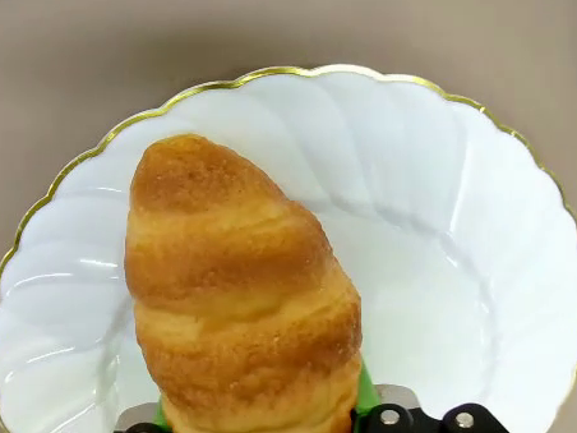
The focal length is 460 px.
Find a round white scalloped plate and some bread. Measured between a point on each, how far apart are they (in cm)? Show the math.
Round white scalloped plate: pixel (458, 245), depth ≈ 13.1 cm
Bread: pixel (241, 322), depth ≈ 9.7 cm
Gap in the image plane ≈ 7.0 cm
Depth gap = 13.1 − 9.7 = 3.4 cm
Straight-line distance = √(gap in the image plane² + depth gap²) = √(7.0² + 3.4²) = 7.8 cm
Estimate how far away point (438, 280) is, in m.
0.14
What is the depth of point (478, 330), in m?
0.14
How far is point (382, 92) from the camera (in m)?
0.11
